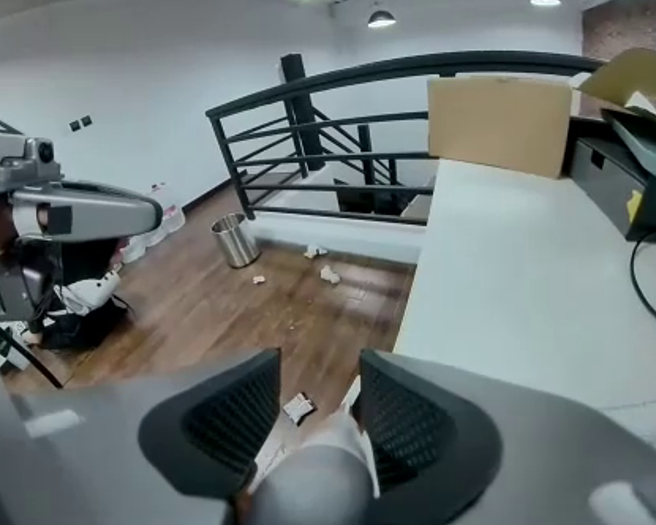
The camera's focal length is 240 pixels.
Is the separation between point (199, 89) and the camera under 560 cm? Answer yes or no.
yes
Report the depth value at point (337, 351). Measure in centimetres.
98.5 cm
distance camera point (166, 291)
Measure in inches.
59.2 in
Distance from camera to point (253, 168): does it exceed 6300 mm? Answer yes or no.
no
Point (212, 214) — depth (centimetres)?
243.0 cm
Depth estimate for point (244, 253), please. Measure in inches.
60.1 in
